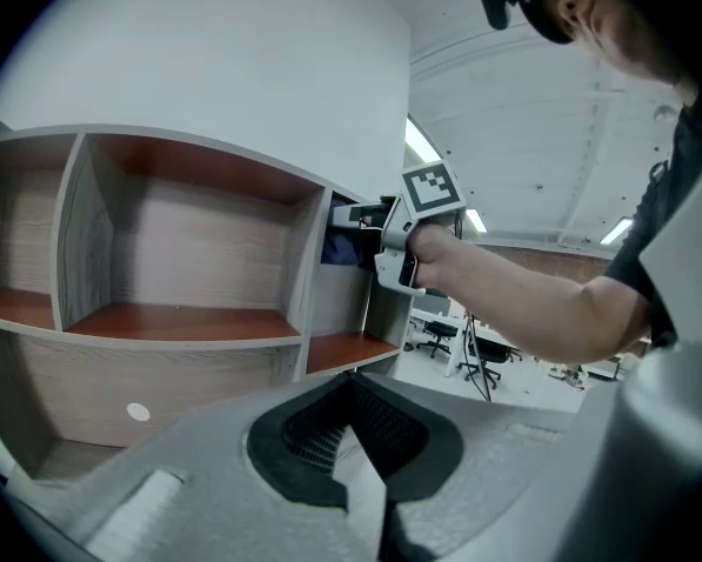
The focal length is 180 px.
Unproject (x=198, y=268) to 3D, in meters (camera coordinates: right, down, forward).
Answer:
(-0.248, -0.021, 0.238)

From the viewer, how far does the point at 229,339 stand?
17.8 centimetres

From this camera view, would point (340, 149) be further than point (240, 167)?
Yes

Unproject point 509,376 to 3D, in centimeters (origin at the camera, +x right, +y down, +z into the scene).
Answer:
(272.1, 163.2, 220.2)

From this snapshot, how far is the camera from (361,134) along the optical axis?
0.410m

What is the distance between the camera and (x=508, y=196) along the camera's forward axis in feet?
7.958

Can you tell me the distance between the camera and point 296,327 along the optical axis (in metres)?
0.247

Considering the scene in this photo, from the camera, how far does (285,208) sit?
31.4 cm

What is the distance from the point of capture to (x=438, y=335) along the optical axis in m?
2.749

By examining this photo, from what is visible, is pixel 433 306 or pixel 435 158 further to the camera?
pixel 433 306

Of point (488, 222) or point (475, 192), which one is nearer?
point (475, 192)

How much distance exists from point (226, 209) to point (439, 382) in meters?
2.607

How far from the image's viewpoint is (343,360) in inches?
12.15

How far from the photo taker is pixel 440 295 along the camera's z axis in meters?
2.366

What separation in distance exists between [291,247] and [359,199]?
13.8 centimetres

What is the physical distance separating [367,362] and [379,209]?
275mm

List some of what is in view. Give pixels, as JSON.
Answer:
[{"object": "small round pale cap", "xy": [136, 410]}]

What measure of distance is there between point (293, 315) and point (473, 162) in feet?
10.024
